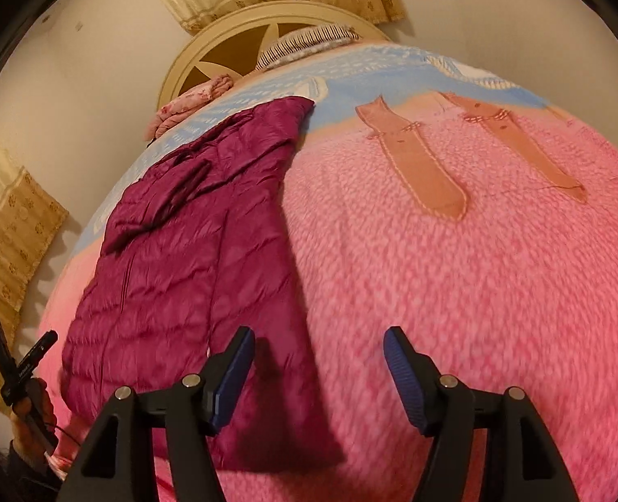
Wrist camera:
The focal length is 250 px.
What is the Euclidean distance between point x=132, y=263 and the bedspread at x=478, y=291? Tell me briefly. Just about 332 mm.
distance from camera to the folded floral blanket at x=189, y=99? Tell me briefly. Looks like 1125 mm.
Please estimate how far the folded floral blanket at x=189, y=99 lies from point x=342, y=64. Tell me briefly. Estimated: 984 mm.
